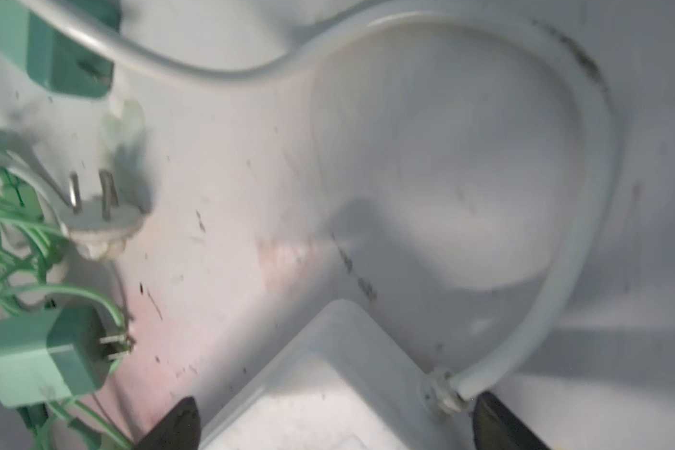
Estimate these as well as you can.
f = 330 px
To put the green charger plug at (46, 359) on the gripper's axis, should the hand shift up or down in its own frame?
down
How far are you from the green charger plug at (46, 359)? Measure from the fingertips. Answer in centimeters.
15.7
